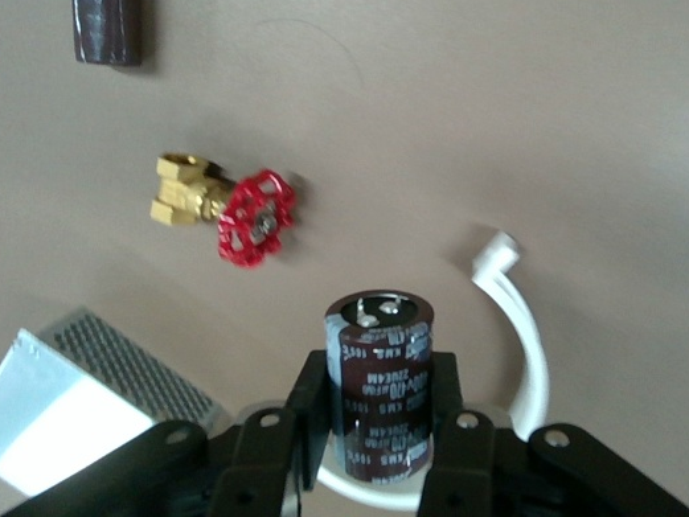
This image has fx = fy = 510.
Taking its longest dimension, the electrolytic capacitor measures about 5.2 centimeters.
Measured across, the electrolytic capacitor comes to 2.6 centimeters.
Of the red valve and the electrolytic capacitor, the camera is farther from the red valve.
